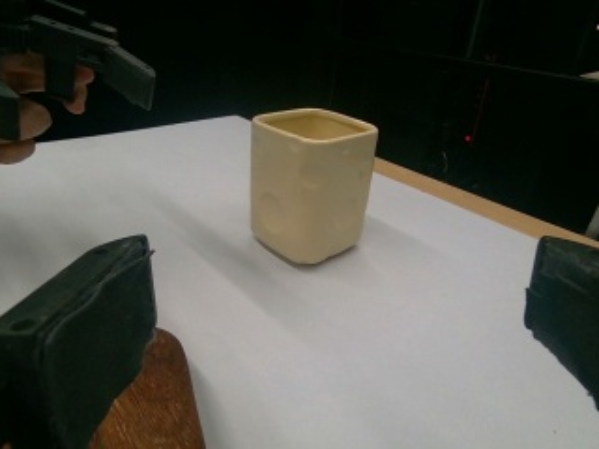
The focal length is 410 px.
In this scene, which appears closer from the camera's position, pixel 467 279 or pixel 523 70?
pixel 467 279

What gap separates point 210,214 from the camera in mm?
412

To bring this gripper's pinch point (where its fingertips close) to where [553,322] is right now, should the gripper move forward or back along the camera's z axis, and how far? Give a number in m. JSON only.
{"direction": "back", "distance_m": 0.030}

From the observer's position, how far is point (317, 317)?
0.288m

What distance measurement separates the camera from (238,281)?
0.318 metres

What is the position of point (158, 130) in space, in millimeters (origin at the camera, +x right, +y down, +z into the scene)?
(-220, -148, 636)

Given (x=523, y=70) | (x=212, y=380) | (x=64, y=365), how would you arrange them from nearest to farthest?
(x=64, y=365) < (x=212, y=380) < (x=523, y=70)

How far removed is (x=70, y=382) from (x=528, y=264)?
0.390m

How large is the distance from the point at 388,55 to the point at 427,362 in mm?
1194

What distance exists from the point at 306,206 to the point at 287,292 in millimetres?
67

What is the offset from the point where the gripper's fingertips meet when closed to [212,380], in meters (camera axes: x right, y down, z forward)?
(-0.060, 0.084, 0.123)

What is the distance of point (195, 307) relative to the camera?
0.948 ft

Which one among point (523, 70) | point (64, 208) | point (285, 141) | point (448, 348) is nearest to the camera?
point (448, 348)

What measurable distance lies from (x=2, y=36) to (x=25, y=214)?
19.6 centimetres

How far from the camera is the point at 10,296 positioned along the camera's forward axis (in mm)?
285

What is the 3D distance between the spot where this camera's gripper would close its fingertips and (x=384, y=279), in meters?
0.231

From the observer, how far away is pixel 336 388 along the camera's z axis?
0.235 metres

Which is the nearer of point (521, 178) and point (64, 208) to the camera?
point (64, 208)

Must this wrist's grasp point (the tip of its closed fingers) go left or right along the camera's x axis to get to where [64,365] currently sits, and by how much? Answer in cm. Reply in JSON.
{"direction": "left", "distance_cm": 4.4}

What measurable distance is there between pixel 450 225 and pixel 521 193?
140.9 cm

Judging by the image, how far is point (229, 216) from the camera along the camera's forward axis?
0.409 m

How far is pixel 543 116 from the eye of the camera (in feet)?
4.832

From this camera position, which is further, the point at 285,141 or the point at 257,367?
the point at 285,141

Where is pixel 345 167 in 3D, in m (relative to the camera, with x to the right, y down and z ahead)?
(0.034, -0.043, 0.304)

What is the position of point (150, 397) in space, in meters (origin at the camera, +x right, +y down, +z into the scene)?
(-0.062, 0.073, 0.170)

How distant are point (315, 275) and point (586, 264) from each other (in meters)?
0.261

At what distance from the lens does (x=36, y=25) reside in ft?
0.794
